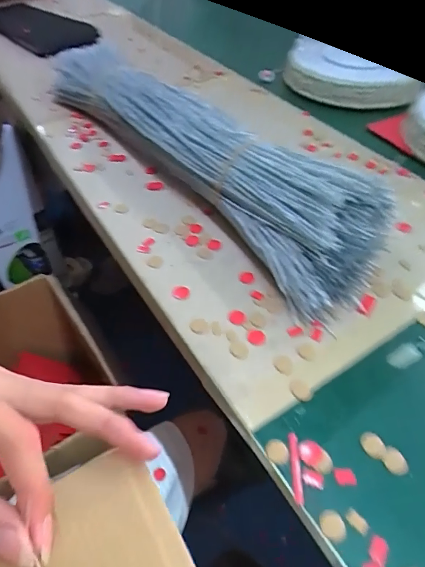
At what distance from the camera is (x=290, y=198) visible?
1.058ft

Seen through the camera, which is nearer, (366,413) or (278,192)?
(366,413)

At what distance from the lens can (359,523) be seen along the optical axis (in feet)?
0.734

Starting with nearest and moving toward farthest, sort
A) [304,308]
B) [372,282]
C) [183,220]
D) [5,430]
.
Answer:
[5,430]
[304,308]
[372,282]
[183,220]

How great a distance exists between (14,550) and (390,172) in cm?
47.9

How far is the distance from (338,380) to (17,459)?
0.209 metres

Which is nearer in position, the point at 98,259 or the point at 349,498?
the point at 349,498

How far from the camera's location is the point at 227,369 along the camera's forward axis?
29.0cm

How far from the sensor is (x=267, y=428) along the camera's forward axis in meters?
0.259

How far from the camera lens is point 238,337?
1.002 feet

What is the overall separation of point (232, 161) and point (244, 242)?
0.073 metres

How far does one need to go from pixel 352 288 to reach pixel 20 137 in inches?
25.93

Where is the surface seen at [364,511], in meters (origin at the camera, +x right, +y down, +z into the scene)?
(0.088, 0.132, 0.227)

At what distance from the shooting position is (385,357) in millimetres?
293

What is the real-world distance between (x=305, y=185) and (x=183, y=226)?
12.9 centimetres

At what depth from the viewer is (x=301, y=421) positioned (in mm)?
262

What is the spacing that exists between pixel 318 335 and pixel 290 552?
0.721 m

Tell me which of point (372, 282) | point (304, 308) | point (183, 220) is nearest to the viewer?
point (304, 308)

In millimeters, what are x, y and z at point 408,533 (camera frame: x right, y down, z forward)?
(111, 141, 221)

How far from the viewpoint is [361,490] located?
234 millimetres

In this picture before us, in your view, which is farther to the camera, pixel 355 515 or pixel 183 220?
pixel 183 220

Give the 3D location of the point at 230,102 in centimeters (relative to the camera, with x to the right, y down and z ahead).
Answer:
(3.0, -29.0, 62.8)

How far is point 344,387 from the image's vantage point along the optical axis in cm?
27.7
